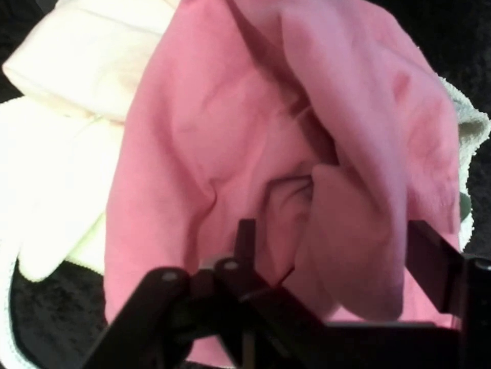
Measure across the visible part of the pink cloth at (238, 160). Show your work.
True size ~ 16.3 cm
Edge pixels: (119, 158), (457, 164)
Size in pixels = sqrt((457 - 119)**2 + (164 - 158)**2) = 338 px
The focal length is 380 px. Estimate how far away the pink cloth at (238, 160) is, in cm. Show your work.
Depth = focal length * true size / size in pixels = 380 * 16.3 / 338 = 18.3 cm
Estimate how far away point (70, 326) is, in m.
0.300
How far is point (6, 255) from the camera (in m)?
0.281
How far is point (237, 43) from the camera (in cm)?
18.4
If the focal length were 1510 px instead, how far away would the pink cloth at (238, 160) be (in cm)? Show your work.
Depth = focal length * true size / size in pixels = 1510 * 16.3 / 338 = 72.8 cm
